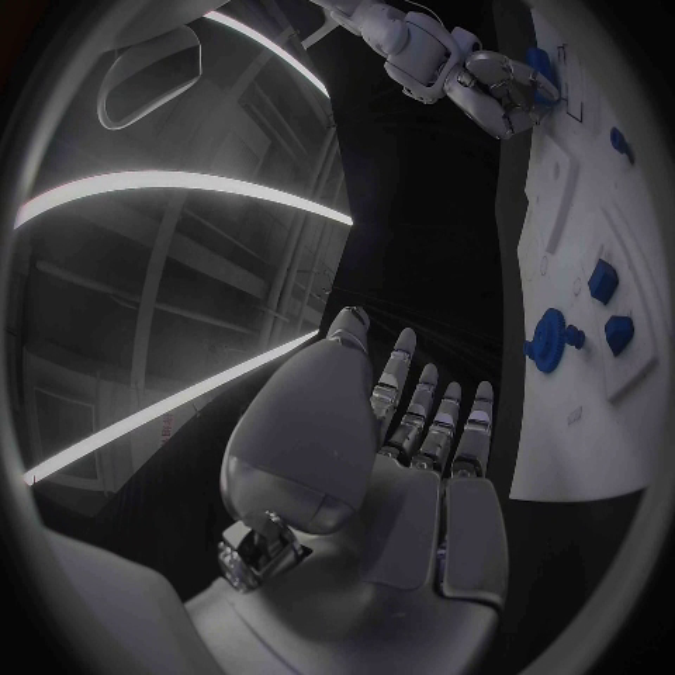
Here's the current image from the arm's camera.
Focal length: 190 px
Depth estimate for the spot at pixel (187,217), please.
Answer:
Around 1.56 metres.
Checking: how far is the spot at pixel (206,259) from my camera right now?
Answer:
The camera is 1.81 metres from the spot at pixel (206,259).
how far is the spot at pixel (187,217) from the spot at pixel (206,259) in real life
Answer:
About 0.46 metres.
